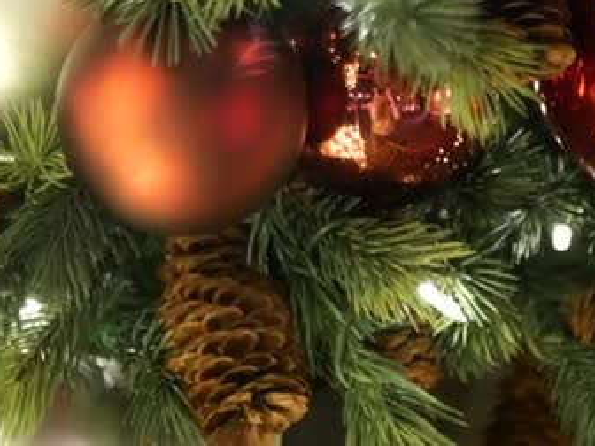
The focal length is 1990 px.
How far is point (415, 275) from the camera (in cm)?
66.8
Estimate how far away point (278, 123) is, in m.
0.648
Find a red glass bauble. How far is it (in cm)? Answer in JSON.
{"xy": [183, 128], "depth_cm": 64.1}
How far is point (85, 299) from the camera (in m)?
0.688
